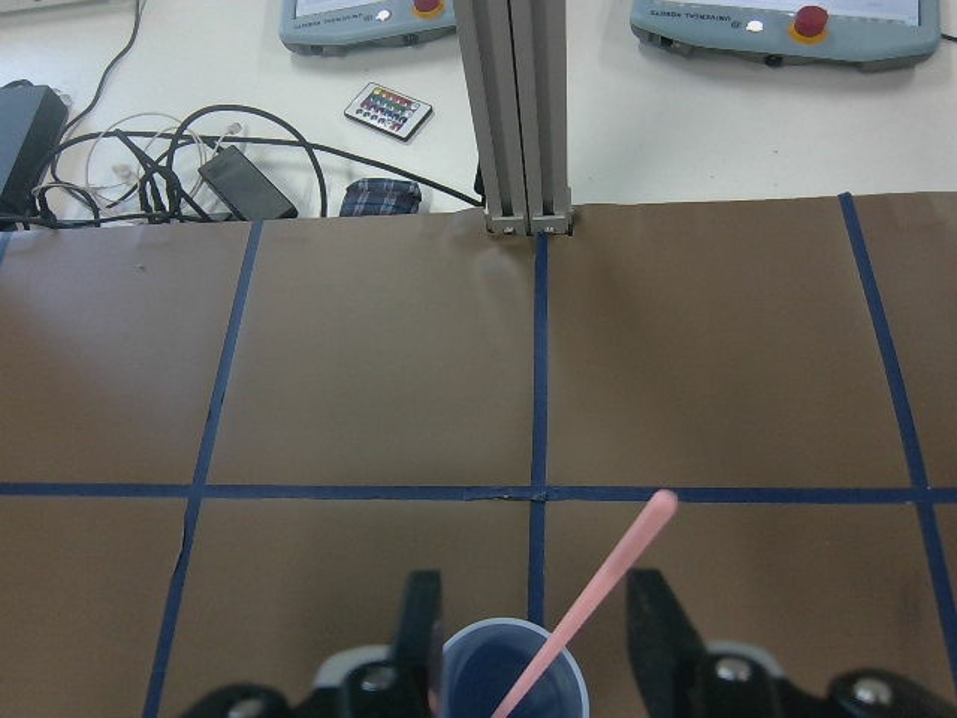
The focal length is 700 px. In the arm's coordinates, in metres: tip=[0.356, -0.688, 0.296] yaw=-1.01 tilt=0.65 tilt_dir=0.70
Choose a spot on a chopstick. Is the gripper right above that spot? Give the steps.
Chopstick: at (598, 591)
Spot straight below the gripper: (558, 693)
Error right in the picture ~ 0.018 m
Error up in the picture ~ 0.017 m
Picture right, in the arm's axes = (cos(yaw), sin(yaw)) = (cos(-1.01), sin(-1.01)) = (0.532, -0.847)
Picture up, in the arm's axes = (-sin(yaw), cos(yaw)) = (0.847, 0.532)
Move = error right * picture right + error up * picture up = 0.018 * (0.532, -0.847) + 0.017 * (0.847, 0.532) = (0.024, -0.006) m
Goal = tip + move = (0.356, -0.688) + (0.024, -0.006) = (0.380, -0.694) m
Length of the move = sqrt(0.024**2 + (-0.006)**2) = 0.025 m
Lined up (within 0.02 m)? 0.025 >= 0.02, so no
